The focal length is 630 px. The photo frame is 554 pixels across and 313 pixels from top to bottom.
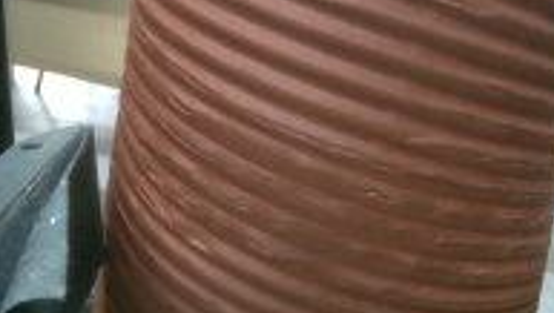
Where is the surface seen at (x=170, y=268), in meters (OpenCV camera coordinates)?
(-0.012, 0.012, 0.069)

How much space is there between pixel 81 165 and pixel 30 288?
2.2cm

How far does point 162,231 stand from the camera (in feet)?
0.228

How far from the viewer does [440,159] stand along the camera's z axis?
2.34 inches

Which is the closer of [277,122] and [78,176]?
[277,122]

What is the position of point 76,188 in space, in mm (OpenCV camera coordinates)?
(-27, 4, 84)

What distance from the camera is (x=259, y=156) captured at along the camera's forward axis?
6.1 cm

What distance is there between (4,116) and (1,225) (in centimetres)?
151.4

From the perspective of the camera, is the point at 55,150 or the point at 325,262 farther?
the point at 55,150

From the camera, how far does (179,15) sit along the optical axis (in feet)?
0.203

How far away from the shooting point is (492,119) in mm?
60

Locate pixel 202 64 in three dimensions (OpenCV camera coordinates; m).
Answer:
(-0.007, -0.009, 0.061)

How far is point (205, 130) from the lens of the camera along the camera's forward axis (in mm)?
63

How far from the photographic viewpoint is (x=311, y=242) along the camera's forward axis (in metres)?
0.062

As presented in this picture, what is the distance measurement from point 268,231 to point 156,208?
0.046ft

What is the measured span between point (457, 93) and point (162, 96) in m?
0.030

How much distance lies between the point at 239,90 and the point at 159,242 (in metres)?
0.021

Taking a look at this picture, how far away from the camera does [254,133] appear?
0.060 meters

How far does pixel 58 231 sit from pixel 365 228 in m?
0.039

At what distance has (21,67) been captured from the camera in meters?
2.007
